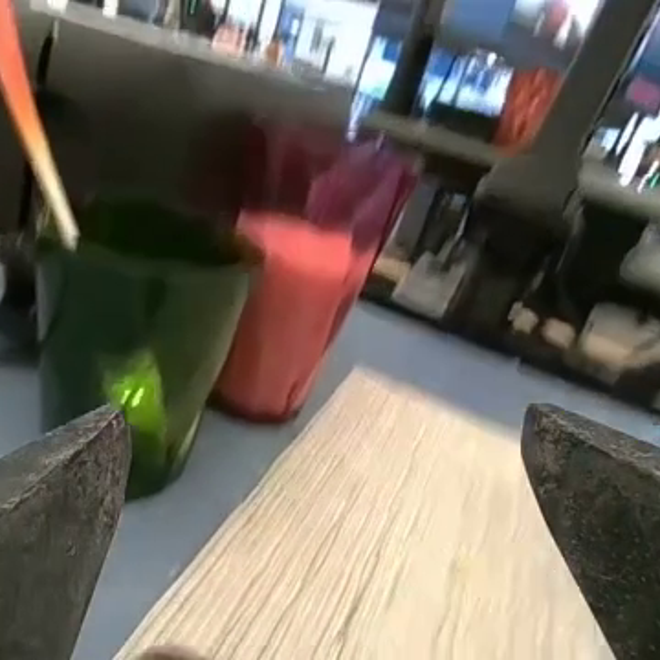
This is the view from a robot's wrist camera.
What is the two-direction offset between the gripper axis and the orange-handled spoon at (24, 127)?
In its own frame, the gripper should go toward the orange-handled spoon at (24, 127) by 0.10 m left and 0.05 m up.
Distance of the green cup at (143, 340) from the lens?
The depth at the green cup at (143, 340) is 0.21 m.
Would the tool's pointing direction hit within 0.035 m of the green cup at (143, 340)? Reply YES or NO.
NO
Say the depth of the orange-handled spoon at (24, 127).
Relative to the camera, the orange-handled spoon at (24, 127) sits at a depth of 0.22 m.
